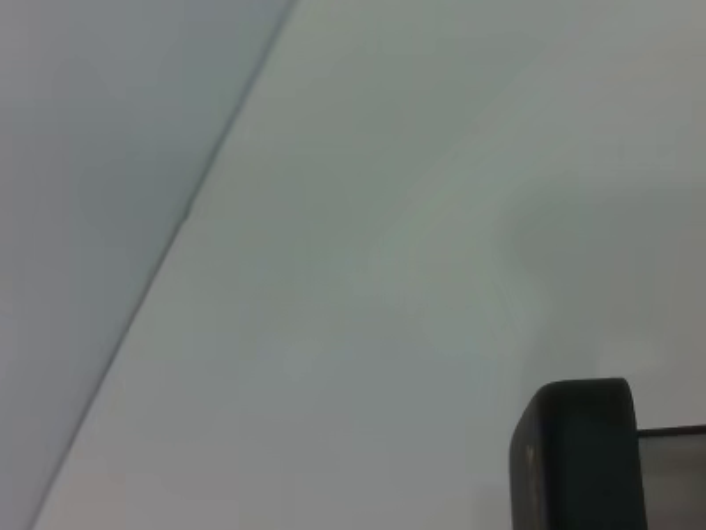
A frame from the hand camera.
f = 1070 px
> In this picture, how far from the camera is pixel <445, 182>? I need it in mm. No need to be exact. Tell me briefly.
The z-distance from the camera to pixel <445, 182> is 420 mm.
> Guess how far pixel <694, 232> is from the lens. I need it in mm. No need to be exact. Answer in a sentence.
The distance from the camera to pixel <694, 232> comes out to 370 mm.
> How much further away from here is pixel <374, 161> than pixel <480, 458>? I need it in mm. No need to be exact. Answer in a sentence.
Behind pixel <480, 458>, at a greater camera distance, sits pixel <374, 161>, by 81 mm.
